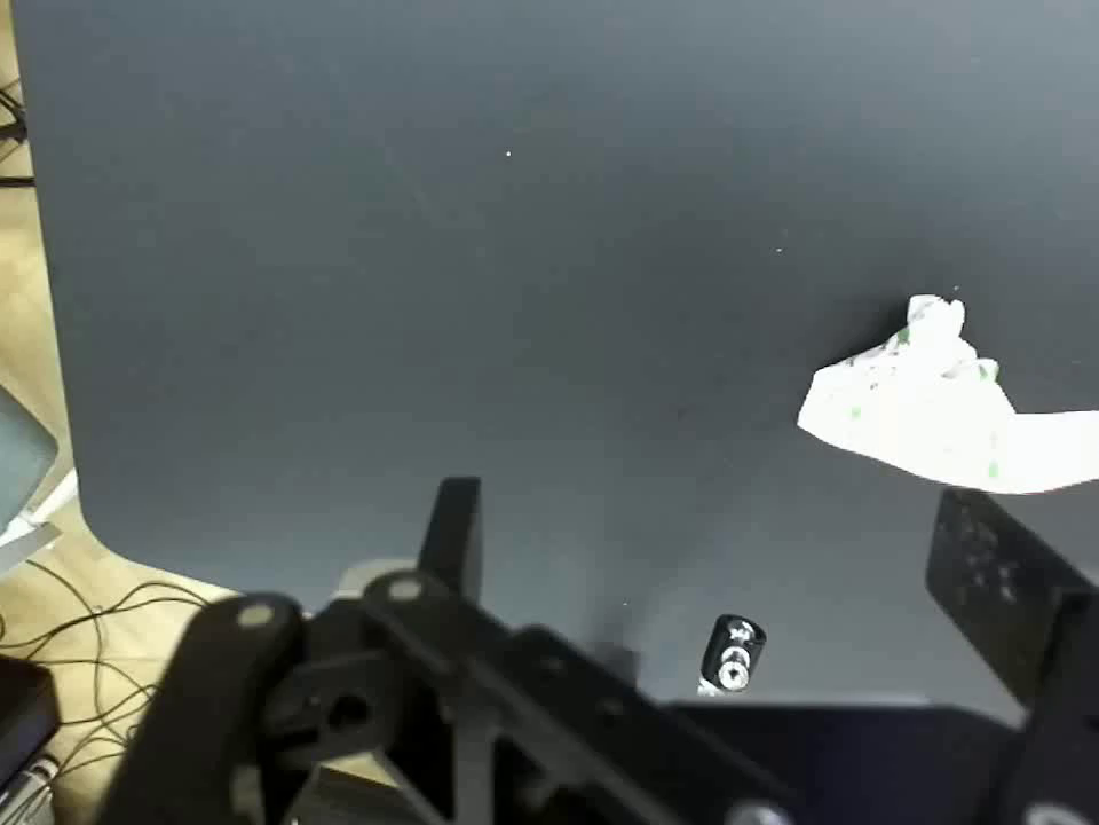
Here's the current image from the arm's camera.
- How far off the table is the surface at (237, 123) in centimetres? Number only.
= 0.0
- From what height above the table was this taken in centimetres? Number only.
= 58.6
